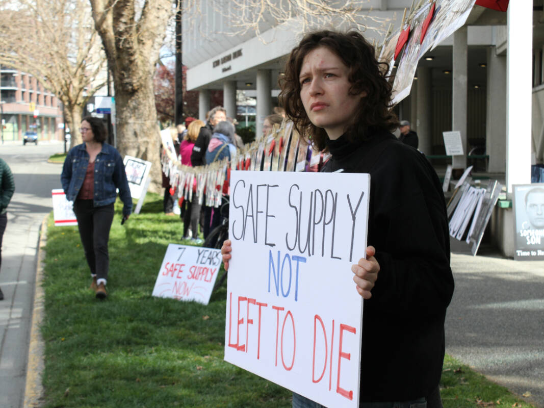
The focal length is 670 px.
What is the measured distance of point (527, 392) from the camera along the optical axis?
443cm

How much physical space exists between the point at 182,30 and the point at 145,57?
1522mm

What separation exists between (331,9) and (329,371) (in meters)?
9.67

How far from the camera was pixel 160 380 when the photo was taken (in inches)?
190

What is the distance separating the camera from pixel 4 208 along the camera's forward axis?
8.08 metres

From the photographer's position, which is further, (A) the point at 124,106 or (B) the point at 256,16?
(B) the point at 256,16

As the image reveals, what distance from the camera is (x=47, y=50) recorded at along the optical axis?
30.9 metres

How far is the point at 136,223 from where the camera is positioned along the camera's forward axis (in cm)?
1361

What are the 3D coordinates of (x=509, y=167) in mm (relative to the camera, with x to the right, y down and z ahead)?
(3492, -543, 9911)

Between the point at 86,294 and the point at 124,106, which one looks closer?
the point at 86,294

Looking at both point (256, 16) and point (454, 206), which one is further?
point (256, 16)

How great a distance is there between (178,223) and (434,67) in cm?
1781

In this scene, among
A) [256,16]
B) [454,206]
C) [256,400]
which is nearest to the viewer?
[256,400]

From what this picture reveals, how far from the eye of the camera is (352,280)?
6.57 feet

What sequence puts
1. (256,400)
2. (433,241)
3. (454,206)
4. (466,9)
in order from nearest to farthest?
1. (433,241)
2. (466,9)
3. (256,400)
4. (454,206)

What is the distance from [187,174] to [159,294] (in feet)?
10.9

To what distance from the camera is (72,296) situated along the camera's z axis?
24.4 feet

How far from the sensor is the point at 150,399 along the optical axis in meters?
4.46

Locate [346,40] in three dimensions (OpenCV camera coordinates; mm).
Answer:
(246, -539, 2210)

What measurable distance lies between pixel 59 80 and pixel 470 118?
22.7 meters

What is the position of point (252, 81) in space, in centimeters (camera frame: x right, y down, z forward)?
(-105, -644, 3543)

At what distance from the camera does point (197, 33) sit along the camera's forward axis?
113ft

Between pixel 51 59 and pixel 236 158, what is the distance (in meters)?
29.6
